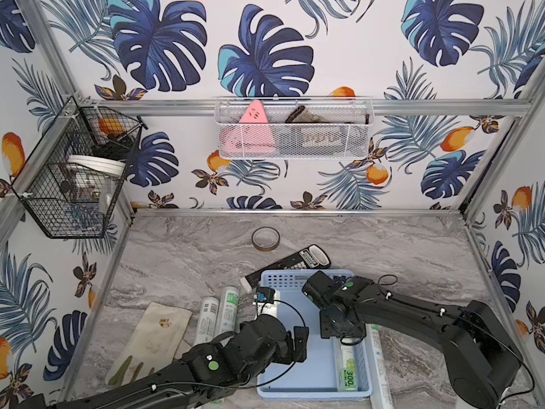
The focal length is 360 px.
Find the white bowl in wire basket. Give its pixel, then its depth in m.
(79, 168), 0.794 m
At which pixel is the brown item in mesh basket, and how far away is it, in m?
(300, 114), 0.916 m
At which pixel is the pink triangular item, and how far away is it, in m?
(253, 135), 0.886 m
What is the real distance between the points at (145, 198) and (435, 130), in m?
0.949
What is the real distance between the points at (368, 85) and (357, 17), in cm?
17.0
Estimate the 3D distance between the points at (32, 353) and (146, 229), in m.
0.506
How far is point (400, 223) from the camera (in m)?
1.213
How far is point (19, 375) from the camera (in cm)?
76.1
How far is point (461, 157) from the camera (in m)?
1.121
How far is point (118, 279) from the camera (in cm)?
107.6
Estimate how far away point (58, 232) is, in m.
0.798
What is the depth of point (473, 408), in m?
0.515
